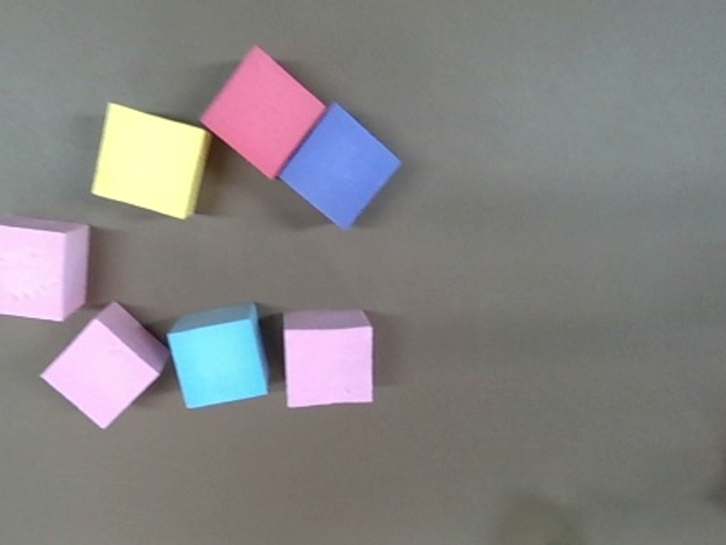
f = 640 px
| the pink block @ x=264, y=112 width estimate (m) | 0.060 |
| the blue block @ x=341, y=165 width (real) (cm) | 5.8 |
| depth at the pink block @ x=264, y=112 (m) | 0.417 |
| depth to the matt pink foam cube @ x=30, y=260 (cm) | 43.9 |
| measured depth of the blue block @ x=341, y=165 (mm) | 430 |
